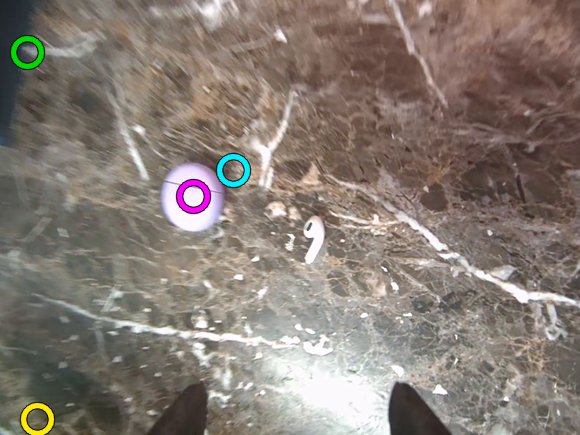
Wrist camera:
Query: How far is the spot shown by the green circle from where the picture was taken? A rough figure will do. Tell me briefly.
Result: 0.31 meters or so.
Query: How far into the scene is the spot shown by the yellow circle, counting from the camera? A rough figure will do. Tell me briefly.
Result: It's about 0.30 meters away.
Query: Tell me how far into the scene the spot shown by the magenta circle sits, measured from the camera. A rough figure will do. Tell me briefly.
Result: Somewhere near 0.22 meters.
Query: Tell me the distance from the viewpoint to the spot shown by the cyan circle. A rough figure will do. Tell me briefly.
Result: Depth: 0.24 meters.
